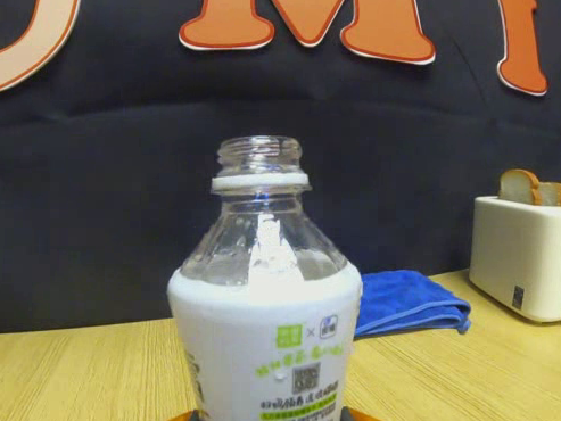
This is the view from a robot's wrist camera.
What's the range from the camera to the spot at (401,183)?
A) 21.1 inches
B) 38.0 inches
A)
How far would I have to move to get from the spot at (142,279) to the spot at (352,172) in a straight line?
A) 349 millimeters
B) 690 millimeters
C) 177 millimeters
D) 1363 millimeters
A)
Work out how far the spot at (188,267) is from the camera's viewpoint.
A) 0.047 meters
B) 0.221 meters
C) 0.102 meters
C)
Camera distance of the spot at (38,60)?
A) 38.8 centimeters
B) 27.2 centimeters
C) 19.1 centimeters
A)
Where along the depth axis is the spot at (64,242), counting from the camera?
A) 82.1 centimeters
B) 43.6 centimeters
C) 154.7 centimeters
B)
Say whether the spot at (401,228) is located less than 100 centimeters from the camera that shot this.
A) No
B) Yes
B)
